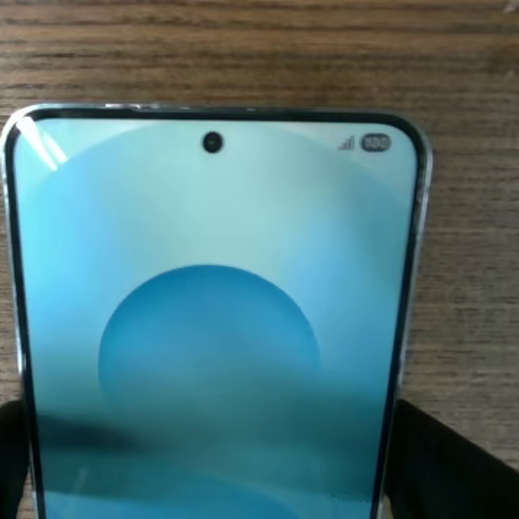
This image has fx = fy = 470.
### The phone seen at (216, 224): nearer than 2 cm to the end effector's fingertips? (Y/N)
N.

